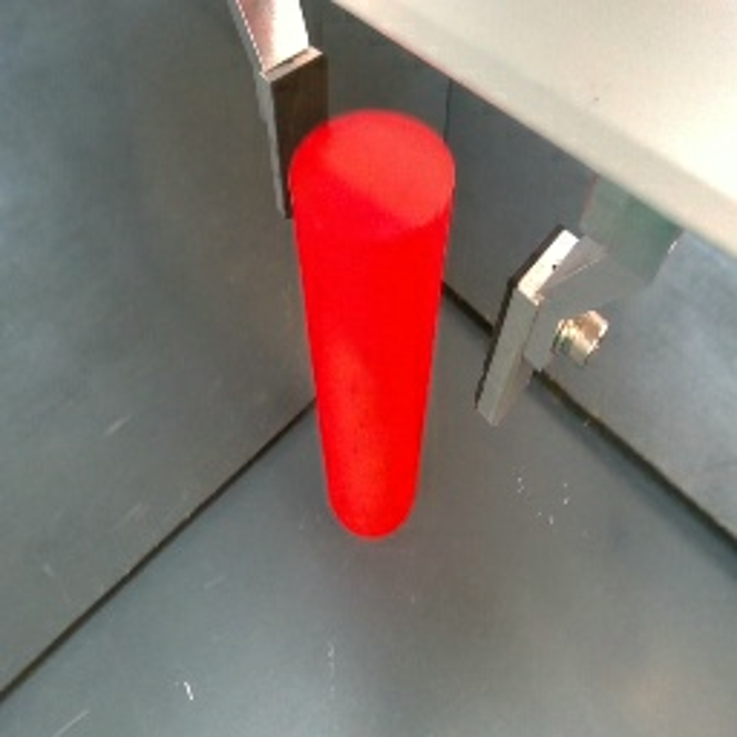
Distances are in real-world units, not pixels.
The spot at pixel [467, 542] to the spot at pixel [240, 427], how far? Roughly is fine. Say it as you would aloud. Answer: One hundred thirty-one millimetres.
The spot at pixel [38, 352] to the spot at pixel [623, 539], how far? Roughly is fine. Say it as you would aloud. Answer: Two hundred ninety-six millimetres.
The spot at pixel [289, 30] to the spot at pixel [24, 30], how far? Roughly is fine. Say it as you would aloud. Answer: One hundred forty-nine millimetres.
